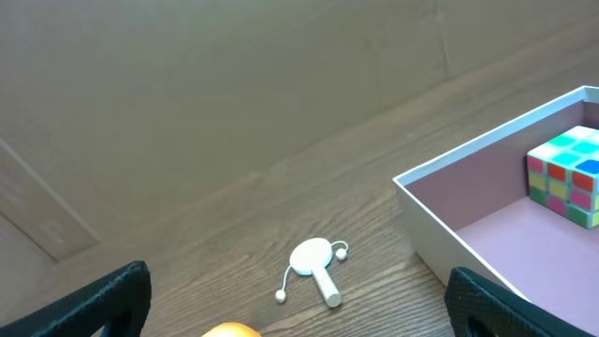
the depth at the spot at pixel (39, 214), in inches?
22.9 in, roughly.
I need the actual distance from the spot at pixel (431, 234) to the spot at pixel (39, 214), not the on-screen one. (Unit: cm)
That's roughly 70.3 cm.
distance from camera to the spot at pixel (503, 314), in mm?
I'd say 69 mm.
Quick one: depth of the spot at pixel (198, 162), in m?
Roughly 0.592 m from the viewpoint.
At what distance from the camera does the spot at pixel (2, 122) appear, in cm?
Approximately 50.5 cm.
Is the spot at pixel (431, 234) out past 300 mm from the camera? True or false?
false
